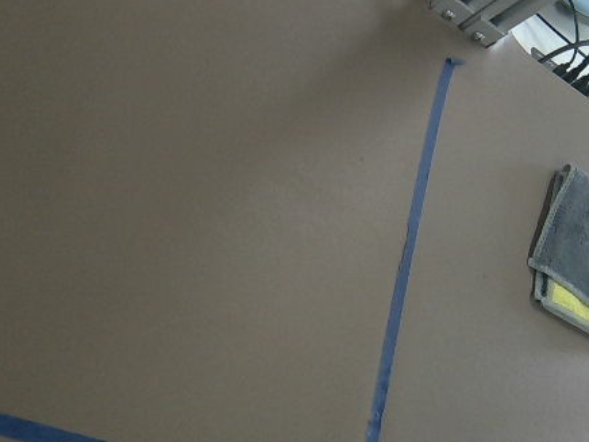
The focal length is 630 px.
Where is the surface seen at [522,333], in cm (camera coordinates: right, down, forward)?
(17.6, 8.7, 47.7)

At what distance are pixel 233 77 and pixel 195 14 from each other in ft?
0.147

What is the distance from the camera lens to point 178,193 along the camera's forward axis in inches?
14.49

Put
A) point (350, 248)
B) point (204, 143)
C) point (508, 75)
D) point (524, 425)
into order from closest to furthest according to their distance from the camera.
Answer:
1. point (204, 143)
2. point (350, 248)
3. point (524, 425)
4. point (508, 75)

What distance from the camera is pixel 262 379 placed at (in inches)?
14.45

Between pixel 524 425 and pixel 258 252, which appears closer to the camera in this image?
pixel 258 252

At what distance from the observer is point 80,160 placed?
346 mm

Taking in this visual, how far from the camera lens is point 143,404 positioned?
0.332 meters

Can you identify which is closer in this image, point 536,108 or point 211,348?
point 211,348

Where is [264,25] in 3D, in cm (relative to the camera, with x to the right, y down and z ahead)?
(-2.0, -13.0, 42.3)

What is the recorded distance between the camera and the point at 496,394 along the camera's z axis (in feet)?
1.480

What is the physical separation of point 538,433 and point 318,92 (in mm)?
301

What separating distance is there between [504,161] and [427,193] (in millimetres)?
91

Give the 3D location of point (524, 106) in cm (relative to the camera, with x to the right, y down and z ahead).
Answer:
(19.6, -9.8, 53.5)

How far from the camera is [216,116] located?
0.392m

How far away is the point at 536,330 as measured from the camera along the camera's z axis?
485mm

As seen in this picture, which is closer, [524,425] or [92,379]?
[92,379]

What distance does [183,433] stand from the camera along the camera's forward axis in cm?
33.8

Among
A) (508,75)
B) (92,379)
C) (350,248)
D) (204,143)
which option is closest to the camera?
(92,379)

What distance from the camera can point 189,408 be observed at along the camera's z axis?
0.343 meters

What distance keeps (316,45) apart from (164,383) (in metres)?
0.248

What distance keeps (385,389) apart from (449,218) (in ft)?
0.456

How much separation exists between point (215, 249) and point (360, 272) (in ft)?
0.336
